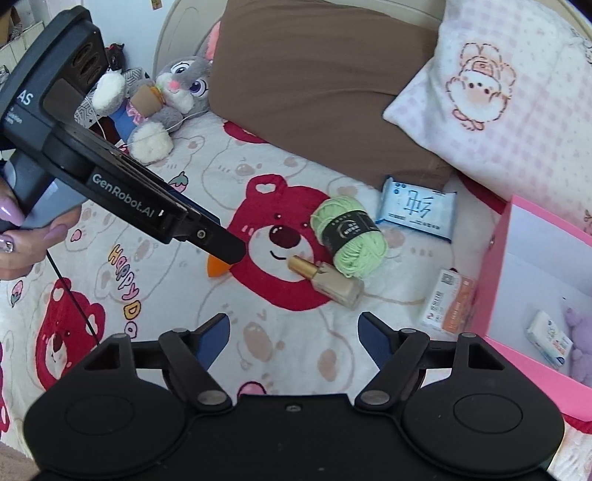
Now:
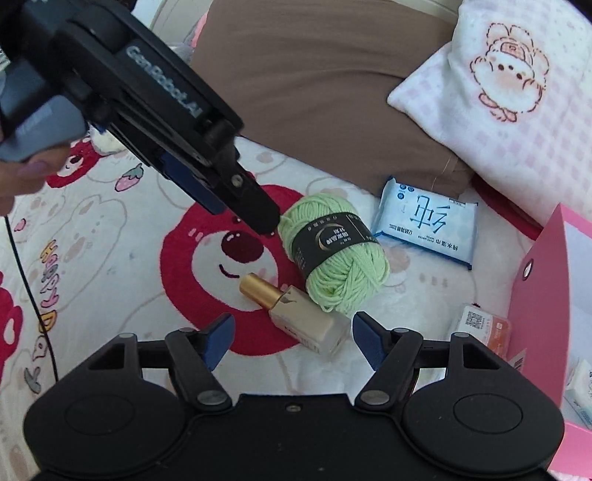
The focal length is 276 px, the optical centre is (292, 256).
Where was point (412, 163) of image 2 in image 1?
[404, 165]
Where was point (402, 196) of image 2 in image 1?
[397, 192]
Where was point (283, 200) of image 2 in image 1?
[310, 198]
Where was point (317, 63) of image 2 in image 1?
[325, 83]
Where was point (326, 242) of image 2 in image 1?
[344, 233]
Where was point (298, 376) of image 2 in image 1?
[332, 321]
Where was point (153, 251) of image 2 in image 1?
hidden
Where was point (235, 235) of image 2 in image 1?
[278, 228]
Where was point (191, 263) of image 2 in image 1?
[248, 251]
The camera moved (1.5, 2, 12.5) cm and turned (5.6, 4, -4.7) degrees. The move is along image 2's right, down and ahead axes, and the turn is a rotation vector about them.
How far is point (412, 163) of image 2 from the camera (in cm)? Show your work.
Match in image 1: (404, 165)
Lens distortion: too large to triangulate
Depth ≈ 29.5 cm
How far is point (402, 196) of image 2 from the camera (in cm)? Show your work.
Match in image 1: (397, 192)
Lens distortion: too large to triangulate
Depth ≈ 29.1 cm
